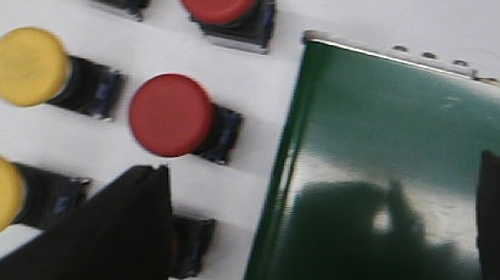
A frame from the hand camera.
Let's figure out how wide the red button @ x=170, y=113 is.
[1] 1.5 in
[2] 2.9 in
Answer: [1] 1.5 in
